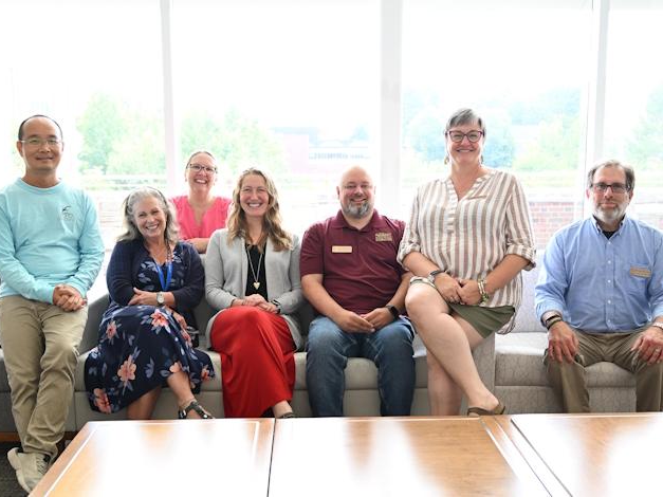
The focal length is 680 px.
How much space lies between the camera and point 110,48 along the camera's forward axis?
4.34 m

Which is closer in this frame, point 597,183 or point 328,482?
point 328,482

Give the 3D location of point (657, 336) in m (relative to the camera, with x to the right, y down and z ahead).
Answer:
(1.35, 0.37, 2.84)

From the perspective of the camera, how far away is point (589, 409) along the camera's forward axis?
292 cm

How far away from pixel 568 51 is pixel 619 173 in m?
1.65

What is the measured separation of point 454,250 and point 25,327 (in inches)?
75.0

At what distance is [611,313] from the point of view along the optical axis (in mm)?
3046

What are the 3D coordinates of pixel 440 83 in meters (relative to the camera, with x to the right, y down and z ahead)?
(0.70, -1.07, 4.39)

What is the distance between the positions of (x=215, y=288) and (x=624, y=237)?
192cm

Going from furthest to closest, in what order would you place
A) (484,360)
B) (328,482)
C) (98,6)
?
(98,6) → (484,360) → (328,482)

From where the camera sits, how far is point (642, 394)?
9.39 feet

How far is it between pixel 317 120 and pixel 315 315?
62.8 inches

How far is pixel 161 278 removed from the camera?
10.5 feet

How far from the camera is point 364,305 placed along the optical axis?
3226 millimetres

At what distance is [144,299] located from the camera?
311 centimetres

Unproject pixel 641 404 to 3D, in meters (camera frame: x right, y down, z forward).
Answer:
(1.30, 0.66, 2.87)

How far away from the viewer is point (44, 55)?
4.38 meters

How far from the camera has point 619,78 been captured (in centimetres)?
436

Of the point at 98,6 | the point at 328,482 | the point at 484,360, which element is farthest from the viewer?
the point at 98,6

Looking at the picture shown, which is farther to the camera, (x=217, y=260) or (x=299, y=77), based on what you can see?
(x=299, y=77)

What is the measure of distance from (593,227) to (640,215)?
5.11ft

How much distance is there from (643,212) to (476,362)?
7.25 feet
